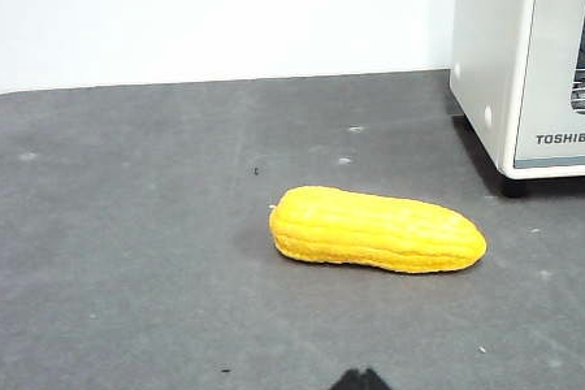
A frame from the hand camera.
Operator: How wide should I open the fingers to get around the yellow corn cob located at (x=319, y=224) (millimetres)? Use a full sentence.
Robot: Measured across, the yellow corn cob located at (x=319, y=224) comes to 44 mm.
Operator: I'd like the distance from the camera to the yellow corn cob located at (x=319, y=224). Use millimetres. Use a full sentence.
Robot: The z-distance from the camera to the yellow corn cob located at (x=319, y=224) is 355 mm.
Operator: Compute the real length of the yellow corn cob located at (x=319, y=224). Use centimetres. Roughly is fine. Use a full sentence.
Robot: Measured along its longest side, the yellow corn cob located at (x=319, y=224) is about 13 cm.
